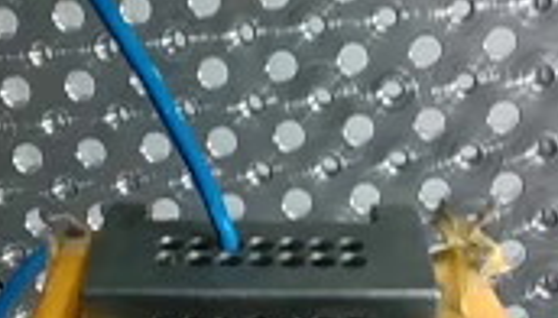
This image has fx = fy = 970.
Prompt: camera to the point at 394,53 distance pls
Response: Its depth is about 0.301 m.

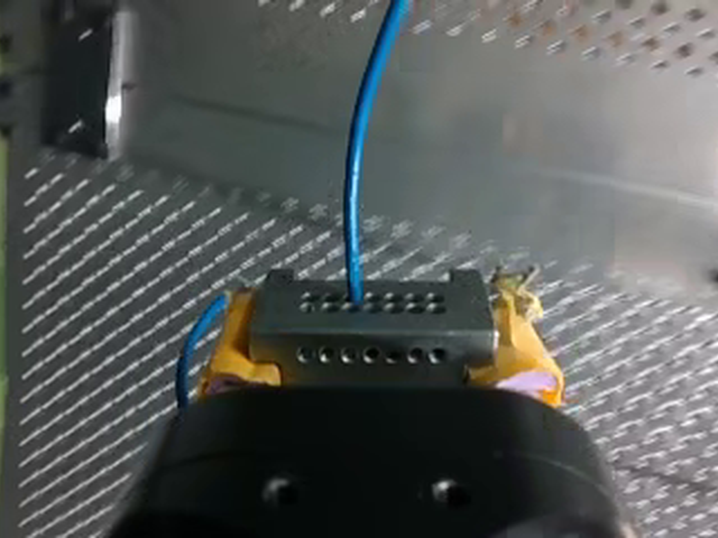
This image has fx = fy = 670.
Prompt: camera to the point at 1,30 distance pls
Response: Its depth is about 0.476 m.

